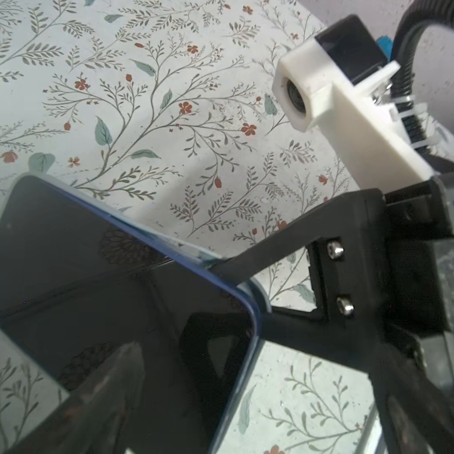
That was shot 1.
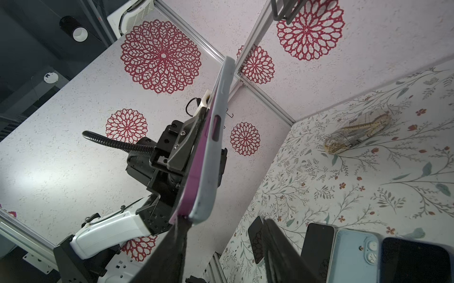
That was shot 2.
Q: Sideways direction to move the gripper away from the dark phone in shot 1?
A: Right.
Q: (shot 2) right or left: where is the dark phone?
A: Right.
